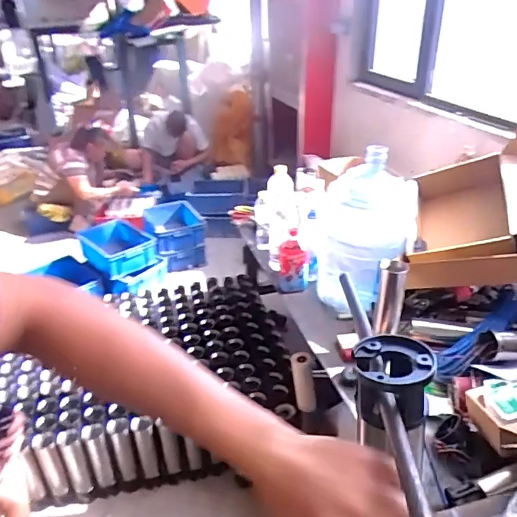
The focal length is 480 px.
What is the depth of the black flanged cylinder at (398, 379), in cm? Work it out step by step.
Edges: (382, 334), (382, 429)
Physical span ≈ 8.8 cm
Span in pixels = 429 - 334 = 95 px
Distance = focal length · physical span / span in pixels = 480 · 8.8 / 95 = 44.5 cm
